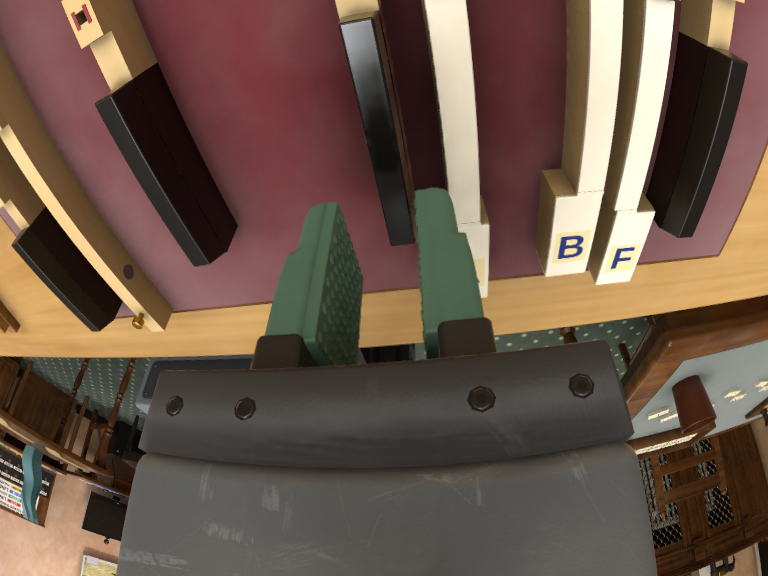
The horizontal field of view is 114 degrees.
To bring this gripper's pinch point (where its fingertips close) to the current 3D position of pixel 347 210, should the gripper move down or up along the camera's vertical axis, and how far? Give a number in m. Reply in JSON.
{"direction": "up", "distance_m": 0.021}

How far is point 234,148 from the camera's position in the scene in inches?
6.17

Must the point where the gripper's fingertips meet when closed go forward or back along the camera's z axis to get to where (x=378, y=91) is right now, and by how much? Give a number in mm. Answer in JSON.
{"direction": "back", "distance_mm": 24}

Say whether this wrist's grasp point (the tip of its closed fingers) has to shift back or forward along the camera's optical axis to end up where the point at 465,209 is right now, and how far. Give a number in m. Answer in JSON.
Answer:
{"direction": "forward", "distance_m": 0.024}

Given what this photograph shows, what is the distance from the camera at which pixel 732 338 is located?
0.428m

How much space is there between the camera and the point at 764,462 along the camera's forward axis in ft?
6.980

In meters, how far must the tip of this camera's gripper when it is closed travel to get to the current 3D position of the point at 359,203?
0.057

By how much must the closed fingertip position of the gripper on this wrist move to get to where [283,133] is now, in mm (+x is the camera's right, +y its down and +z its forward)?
(-44, -49, 22)

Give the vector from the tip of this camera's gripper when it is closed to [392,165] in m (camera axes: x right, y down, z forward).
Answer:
(0.002, -0.025, -0.004)

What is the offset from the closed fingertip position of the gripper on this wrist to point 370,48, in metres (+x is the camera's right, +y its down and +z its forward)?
(-0.005, -0.052, -0.035)

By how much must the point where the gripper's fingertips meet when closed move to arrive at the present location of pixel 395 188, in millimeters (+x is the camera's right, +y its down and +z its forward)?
(3, -19, 4)

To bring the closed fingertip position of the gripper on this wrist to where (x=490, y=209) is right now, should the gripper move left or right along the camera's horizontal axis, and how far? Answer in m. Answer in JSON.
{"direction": "right", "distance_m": 0.051}

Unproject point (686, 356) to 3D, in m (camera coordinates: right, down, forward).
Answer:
(0.468, 0.106, 0.461)

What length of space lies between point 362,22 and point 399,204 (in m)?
0.067

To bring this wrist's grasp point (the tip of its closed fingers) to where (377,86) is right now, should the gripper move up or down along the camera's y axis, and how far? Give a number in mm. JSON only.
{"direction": "up", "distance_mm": 44}

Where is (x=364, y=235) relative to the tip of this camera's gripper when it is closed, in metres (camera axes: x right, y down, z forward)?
(-0.011, -0.010, 0.066)

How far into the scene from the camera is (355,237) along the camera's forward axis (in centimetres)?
19.7

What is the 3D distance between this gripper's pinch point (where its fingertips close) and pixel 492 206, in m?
0.075
